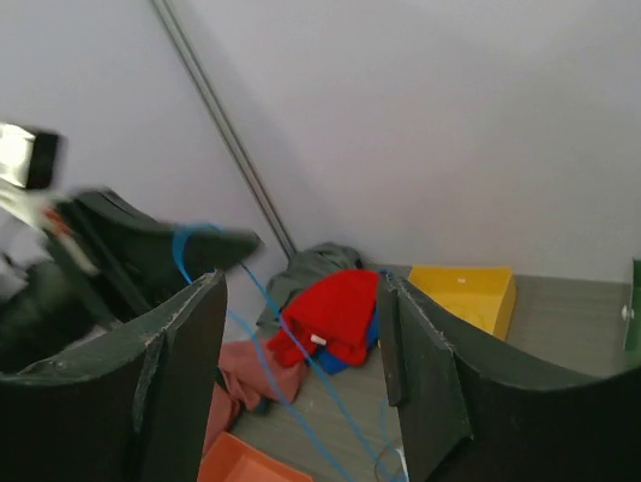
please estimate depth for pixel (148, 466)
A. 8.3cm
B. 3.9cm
A
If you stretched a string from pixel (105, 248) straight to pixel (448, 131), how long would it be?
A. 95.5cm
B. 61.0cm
B
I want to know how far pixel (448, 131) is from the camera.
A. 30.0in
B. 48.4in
A
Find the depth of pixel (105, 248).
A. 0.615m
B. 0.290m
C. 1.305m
B
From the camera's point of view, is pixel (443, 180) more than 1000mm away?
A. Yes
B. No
B
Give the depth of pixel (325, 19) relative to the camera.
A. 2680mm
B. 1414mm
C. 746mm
C
